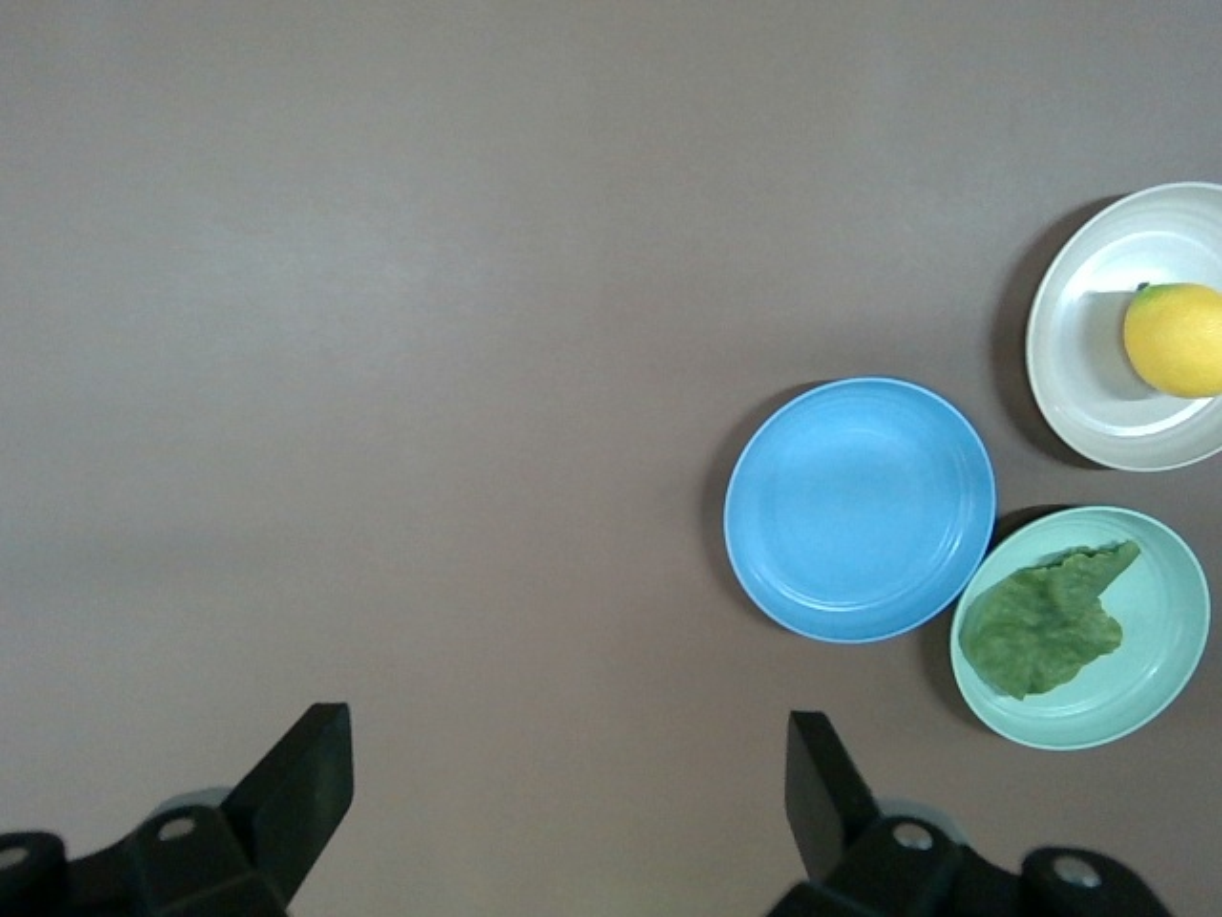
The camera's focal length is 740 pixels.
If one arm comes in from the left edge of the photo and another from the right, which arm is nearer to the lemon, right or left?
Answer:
right
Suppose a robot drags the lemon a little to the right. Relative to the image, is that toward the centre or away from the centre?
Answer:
away from the centre
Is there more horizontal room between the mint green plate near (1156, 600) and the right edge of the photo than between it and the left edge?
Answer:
no
